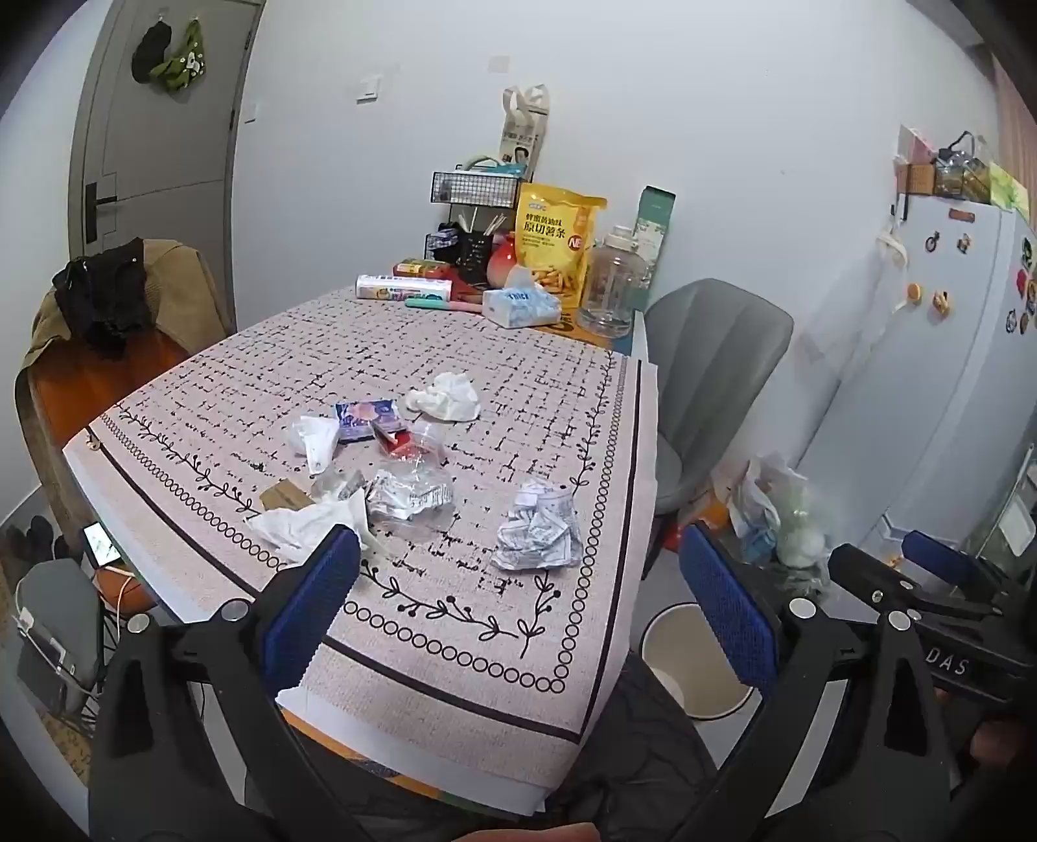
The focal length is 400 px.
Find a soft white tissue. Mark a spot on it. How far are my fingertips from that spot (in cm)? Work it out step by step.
Where the fingertips would meet: at (517, 519), depth ≈ 13.1 cm
Soft white tissue: at (448, 399), depth ≈ 44.6 cm
Forward = object depth - fingertip depth = 44.6 - 13.1 = 31.5 cm
Right of the fingertips ≈ -7.8 cm
Down from the fingertips ≈ -5.3 cm
Total distance = sqrt(forward^2 + right^2 + down^2) = sqrt(31.5^2 + (-7.8)^2 + (-5.3)^2) = 32.9 cm
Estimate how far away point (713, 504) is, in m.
1.152
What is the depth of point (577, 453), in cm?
44.9
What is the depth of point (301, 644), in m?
0.070
